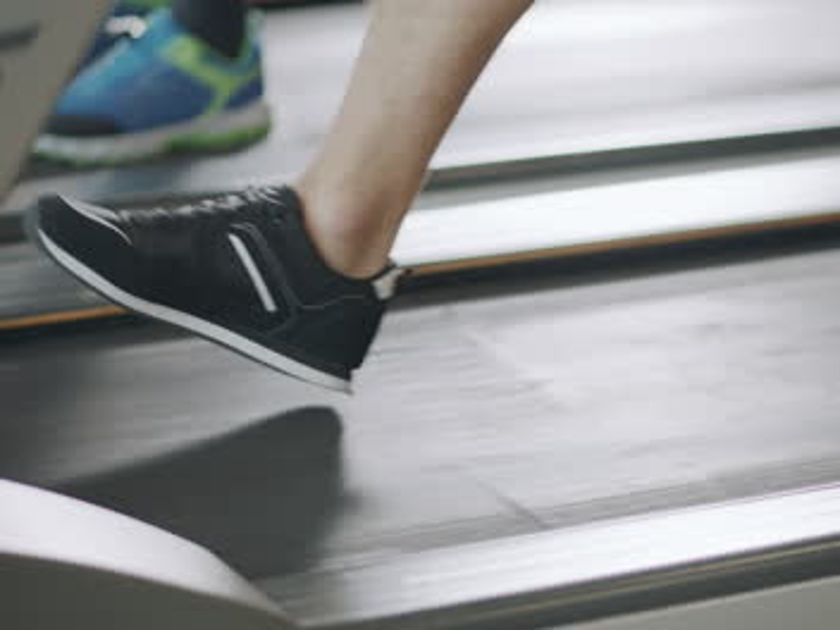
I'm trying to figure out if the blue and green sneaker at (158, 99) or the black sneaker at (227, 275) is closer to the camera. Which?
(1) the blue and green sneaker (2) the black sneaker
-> 2
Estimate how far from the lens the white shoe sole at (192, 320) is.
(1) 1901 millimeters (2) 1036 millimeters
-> 1
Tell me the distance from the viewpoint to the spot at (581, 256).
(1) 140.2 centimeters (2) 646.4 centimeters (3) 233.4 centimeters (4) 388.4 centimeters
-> 3
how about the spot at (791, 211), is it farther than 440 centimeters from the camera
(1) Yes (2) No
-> 2
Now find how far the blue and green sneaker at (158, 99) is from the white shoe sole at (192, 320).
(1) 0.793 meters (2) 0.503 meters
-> 1
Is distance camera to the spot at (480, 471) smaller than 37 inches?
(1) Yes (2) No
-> 2
